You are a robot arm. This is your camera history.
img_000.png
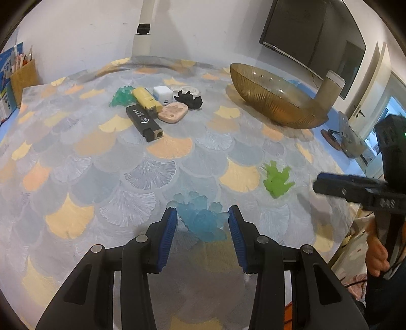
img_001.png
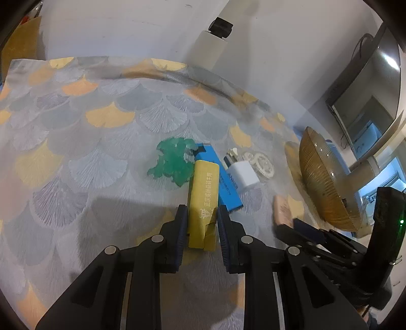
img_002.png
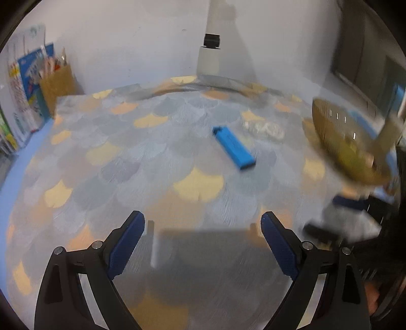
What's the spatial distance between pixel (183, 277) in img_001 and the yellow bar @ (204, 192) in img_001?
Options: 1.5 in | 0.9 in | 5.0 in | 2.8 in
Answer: 2.8 in
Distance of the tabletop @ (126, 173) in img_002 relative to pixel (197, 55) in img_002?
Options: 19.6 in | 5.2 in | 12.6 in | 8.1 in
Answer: 12.6 in
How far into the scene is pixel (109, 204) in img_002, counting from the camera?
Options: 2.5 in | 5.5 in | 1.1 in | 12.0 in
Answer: 5.5 in
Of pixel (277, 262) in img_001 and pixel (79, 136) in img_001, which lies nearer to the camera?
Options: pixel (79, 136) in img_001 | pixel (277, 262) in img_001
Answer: pixel (277, 262) in img_001
